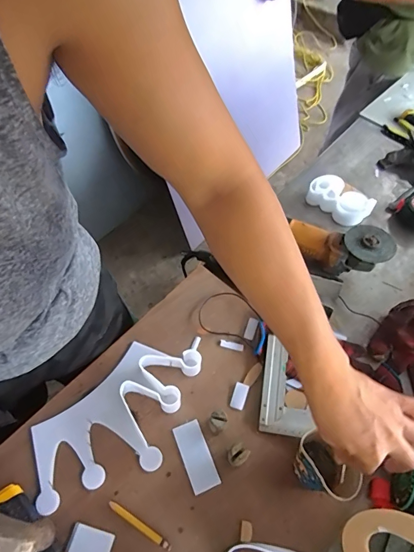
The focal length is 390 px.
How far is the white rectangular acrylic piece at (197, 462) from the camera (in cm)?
56.1
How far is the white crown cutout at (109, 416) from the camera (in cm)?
56.9
